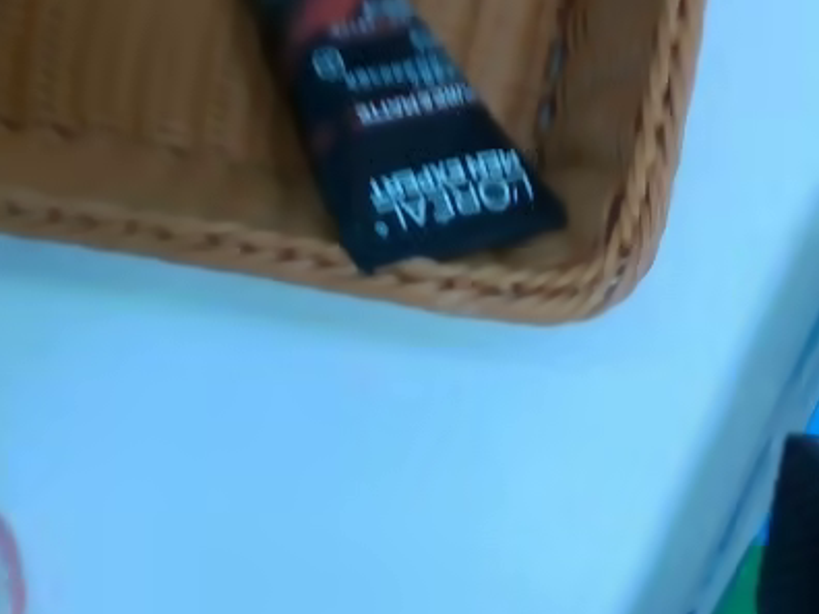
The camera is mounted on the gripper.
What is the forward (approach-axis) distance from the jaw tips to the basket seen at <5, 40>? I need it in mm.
~352 mm.
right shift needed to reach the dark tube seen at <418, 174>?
Yes.
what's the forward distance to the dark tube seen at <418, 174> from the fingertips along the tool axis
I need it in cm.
~24.5 cm.
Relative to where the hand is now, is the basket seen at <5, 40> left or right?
Left.
